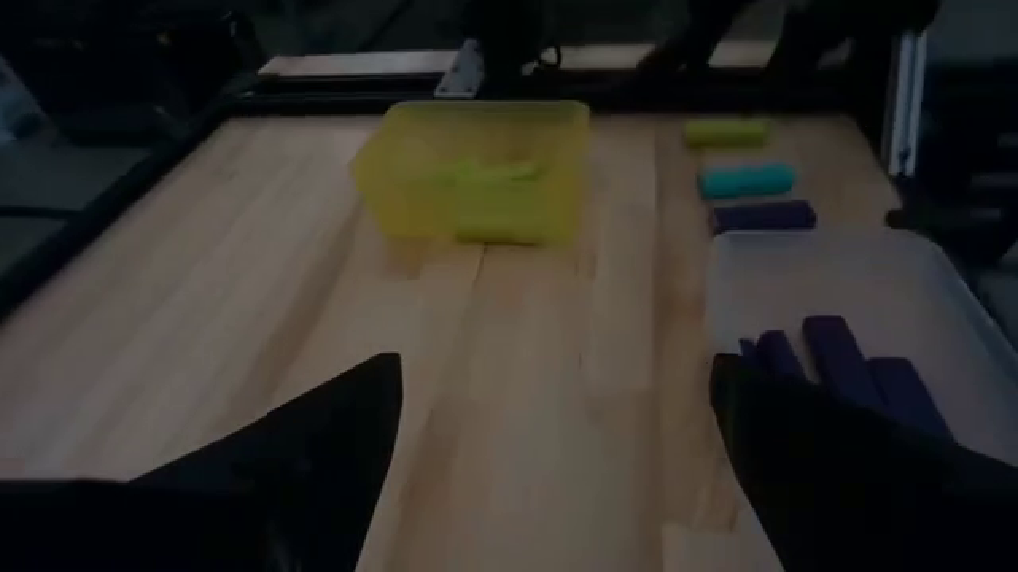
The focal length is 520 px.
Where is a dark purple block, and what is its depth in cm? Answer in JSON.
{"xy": [839, 359], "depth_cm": 30.1}
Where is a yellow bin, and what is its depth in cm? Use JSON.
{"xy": [430, 188], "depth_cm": 40.8}
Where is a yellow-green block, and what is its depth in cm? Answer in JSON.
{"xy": [708, 132], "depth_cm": 49.8}
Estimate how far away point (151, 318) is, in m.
0.412
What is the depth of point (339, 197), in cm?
50.2
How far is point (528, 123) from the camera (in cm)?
45.5
